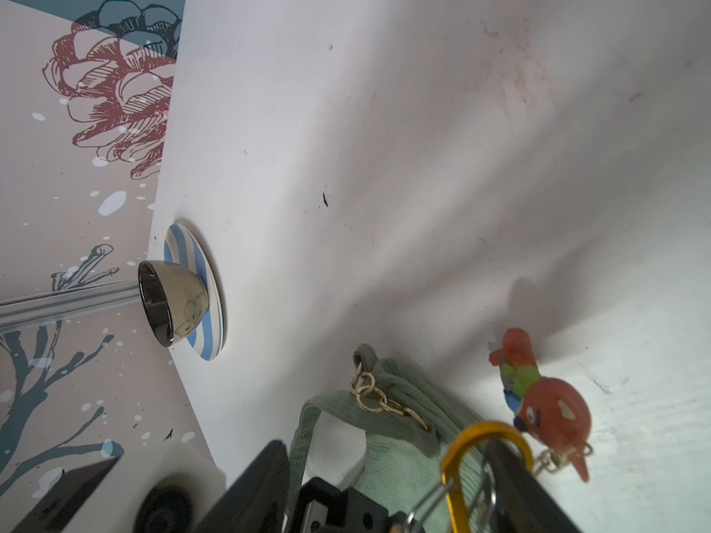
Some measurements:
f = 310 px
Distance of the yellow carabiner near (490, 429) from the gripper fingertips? 0.041 m
